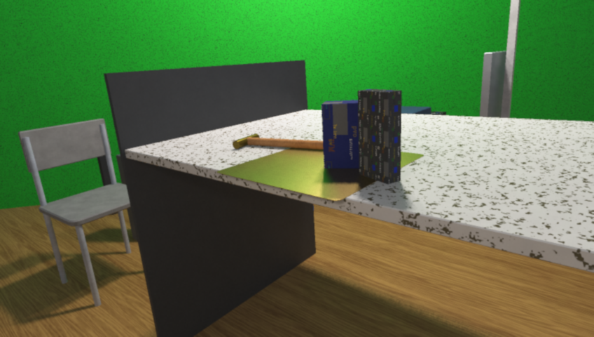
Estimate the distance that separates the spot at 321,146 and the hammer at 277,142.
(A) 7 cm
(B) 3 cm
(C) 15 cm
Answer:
(C)
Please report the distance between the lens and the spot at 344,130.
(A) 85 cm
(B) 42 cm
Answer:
(A)
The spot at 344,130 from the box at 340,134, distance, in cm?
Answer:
1 cm
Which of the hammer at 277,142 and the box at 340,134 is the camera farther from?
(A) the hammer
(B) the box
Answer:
(A)
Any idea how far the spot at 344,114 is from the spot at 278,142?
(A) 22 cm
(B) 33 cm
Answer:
(B)
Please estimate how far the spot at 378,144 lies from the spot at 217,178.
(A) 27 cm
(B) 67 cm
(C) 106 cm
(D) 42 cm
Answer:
(D)
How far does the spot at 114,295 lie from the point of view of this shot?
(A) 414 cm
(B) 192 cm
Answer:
(B)
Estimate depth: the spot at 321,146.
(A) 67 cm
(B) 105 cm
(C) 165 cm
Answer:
(B)
